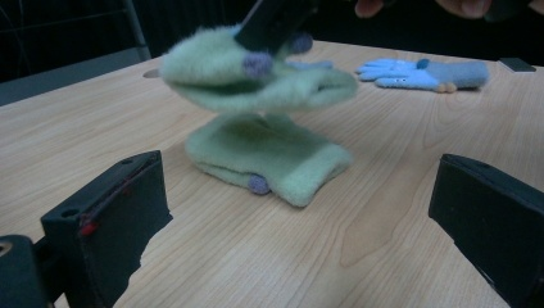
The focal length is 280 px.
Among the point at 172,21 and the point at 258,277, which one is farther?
the point at 172,21

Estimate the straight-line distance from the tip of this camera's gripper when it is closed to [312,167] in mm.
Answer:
70

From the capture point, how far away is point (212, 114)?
297 millimetres

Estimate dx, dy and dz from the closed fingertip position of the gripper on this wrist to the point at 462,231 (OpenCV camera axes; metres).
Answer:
(0.046, 0.015, -0.032)

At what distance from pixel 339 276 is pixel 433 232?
0.061 metres

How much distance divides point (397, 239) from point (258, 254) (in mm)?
76

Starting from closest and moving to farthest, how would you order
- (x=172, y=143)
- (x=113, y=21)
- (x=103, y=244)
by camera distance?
(x=103, y=244)
(x=172, y=143)
(x=113, y=21)

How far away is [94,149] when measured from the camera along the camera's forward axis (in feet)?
0.846

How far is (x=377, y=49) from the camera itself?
436 millimetres

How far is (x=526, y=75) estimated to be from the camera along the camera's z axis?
1.026 ft

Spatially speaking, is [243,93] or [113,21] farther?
[113,21]

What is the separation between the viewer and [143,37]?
1.524 m

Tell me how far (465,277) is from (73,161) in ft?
0.971

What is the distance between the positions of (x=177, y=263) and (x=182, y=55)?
0.115 m

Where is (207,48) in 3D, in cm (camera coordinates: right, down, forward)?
(-3.6, -5.9, 15.5)

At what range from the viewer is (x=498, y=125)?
0.772 ft

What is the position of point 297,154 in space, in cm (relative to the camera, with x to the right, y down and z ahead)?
(1.7, 0.0, 19.3)

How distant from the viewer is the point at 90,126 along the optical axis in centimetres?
29.9

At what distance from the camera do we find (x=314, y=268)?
14.2cm

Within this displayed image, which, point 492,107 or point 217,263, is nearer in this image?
point 217,263

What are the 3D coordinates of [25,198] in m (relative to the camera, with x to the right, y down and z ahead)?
(-0.186, 0.033, 0.208)

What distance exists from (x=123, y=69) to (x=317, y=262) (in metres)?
0.463

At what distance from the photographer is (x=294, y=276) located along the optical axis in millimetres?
139

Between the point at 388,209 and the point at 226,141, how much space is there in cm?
12.0

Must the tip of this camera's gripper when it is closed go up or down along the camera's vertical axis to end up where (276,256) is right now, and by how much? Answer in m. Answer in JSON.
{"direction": "down", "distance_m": 0.047}

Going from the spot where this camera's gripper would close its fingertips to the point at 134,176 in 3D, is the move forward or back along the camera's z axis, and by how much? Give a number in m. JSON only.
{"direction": "back", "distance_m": 0.039}

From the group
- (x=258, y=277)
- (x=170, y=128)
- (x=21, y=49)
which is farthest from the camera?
(x=21, y=49)
